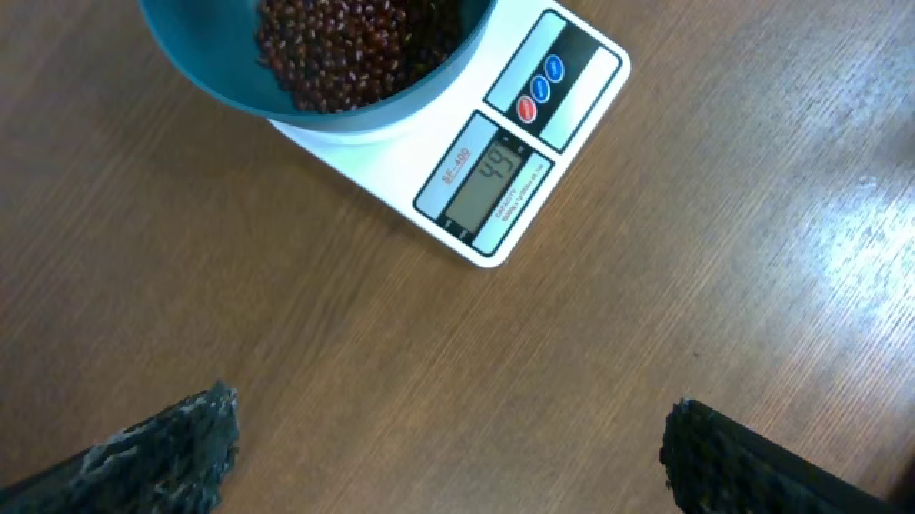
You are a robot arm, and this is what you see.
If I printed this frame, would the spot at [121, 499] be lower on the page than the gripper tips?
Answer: yes
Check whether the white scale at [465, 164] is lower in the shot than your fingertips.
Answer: no
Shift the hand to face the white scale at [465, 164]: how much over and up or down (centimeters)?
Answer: right: 0.4 cm, then up: 0.2 cm
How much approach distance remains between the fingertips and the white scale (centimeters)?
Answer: 19.4 cm
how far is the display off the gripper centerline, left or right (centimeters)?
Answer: right: 2.5 cm
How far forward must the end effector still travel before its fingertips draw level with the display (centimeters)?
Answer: 19.5 cm
